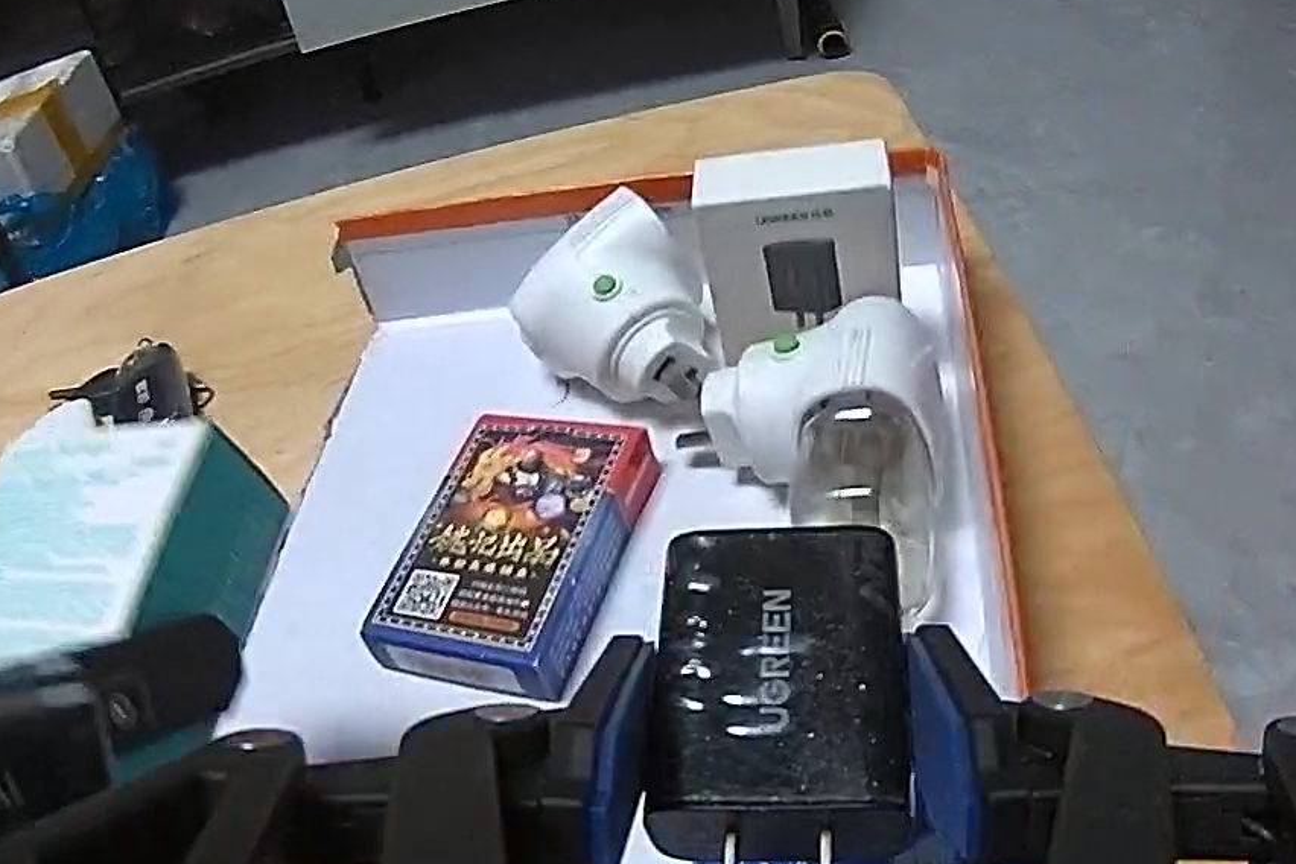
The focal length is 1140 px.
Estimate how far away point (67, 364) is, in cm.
46.4
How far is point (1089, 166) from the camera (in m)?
1.16
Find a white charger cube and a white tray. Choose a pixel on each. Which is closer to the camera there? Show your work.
White charger cube: pixel (794, 230), depth ≈ 32.5 cm
White tray: pixel (440, 271), depth ≈ 41.9 cm
Depths: 32.5 < 41.9
Closer: white charger cube
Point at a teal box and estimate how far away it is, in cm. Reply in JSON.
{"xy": [101, 531], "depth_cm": 18.0}
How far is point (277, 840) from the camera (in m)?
0.07
